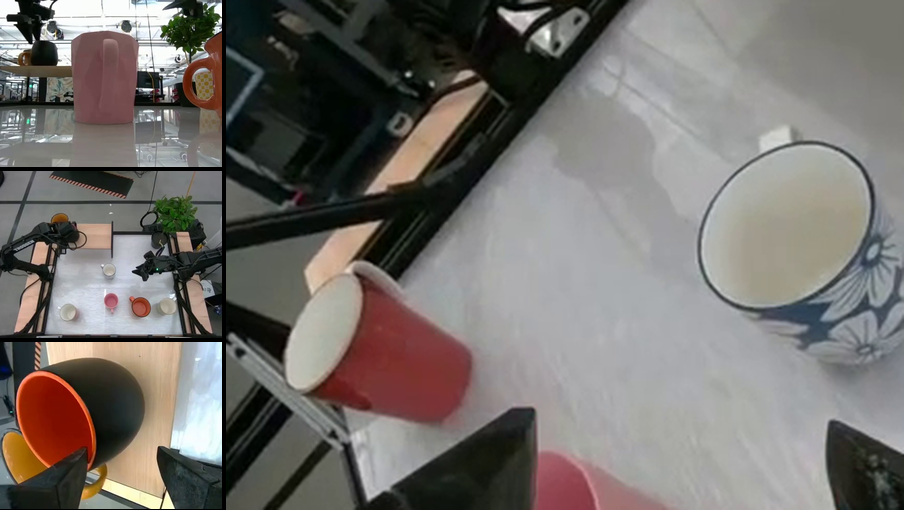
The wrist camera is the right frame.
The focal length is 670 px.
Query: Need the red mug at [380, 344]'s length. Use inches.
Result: 5.6
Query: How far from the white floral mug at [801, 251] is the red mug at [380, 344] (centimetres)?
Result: 31.4
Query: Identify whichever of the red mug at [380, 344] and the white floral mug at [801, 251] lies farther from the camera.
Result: red mug
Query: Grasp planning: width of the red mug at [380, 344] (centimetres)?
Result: 8.8
